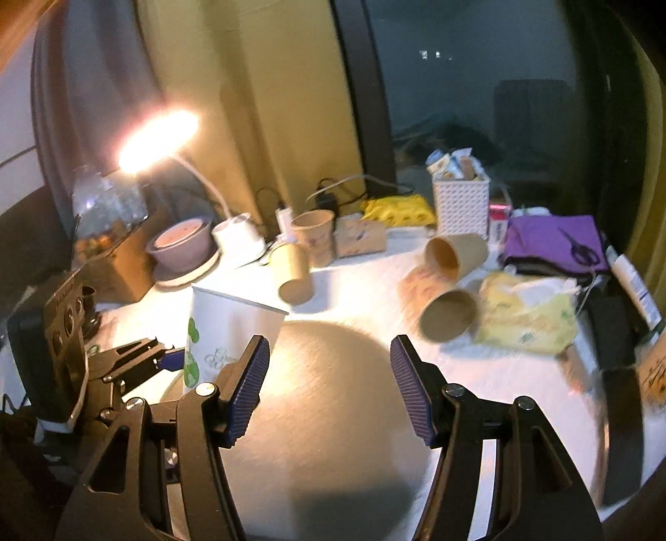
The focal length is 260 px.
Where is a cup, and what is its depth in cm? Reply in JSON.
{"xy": [313, 228], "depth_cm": 40.2}
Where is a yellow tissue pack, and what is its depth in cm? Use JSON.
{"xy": [396, 211], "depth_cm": 44.8}
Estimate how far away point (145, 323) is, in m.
0.39
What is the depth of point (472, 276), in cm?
34.3
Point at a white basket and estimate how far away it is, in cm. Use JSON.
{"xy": [461, 202], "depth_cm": 38.4}
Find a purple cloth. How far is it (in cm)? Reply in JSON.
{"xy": [549, 239], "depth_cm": 31.0}
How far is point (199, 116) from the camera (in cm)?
37.0
